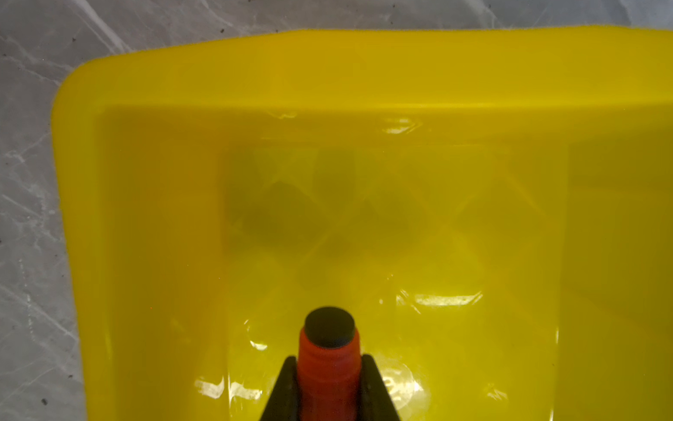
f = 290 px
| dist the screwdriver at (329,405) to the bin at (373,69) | 8 cm |
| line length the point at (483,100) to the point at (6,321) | 24 cm |
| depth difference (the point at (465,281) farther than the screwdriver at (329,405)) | 7 cm |
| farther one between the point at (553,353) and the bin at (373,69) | the point at (553,353) |
